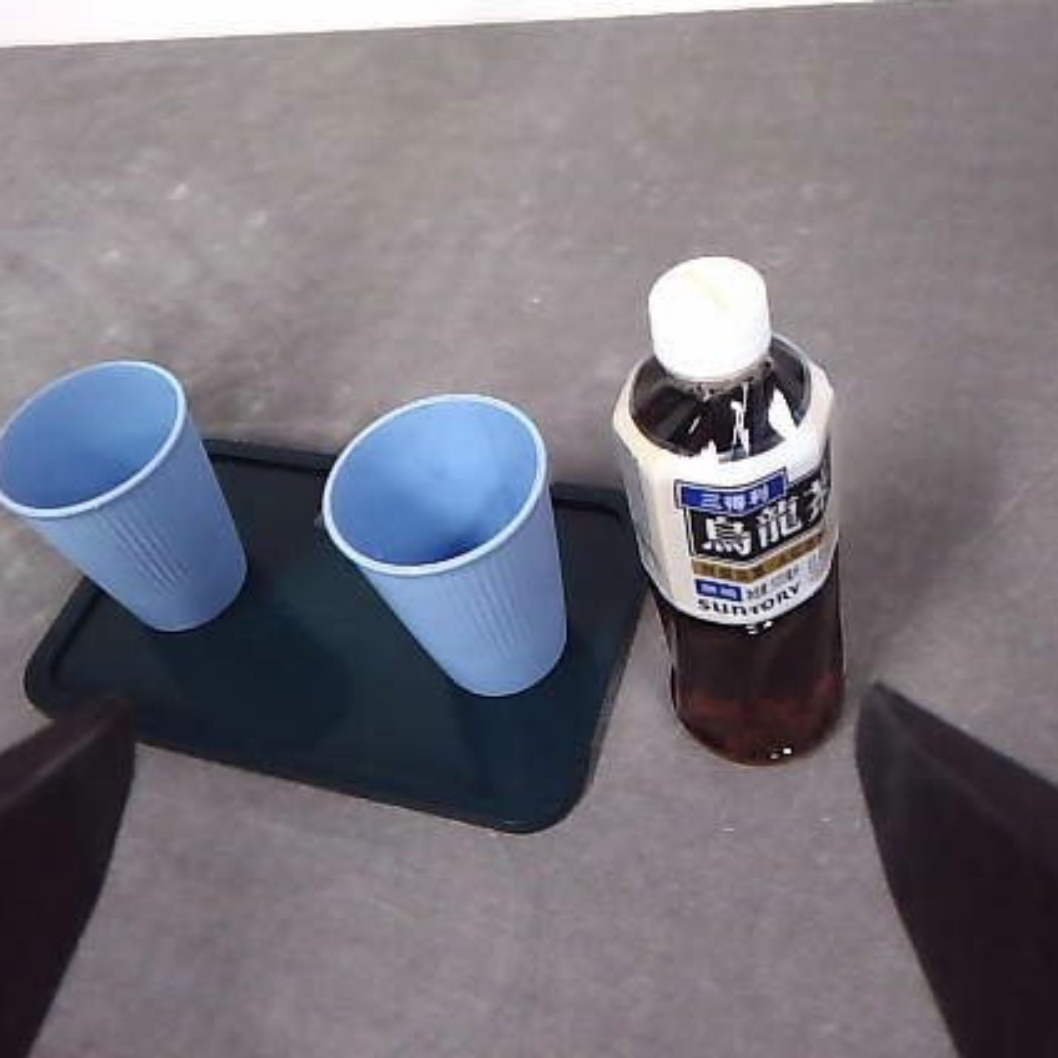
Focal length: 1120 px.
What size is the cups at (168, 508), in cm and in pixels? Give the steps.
True size ≈ 12.0 cm
Edge pixels: (34, 395), (245, 574)
Apparent size = √((245 - 34)² + (574 - 395)²) = 277 px
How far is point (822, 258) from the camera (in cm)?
58.5
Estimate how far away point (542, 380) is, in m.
0.573
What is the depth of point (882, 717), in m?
0.114
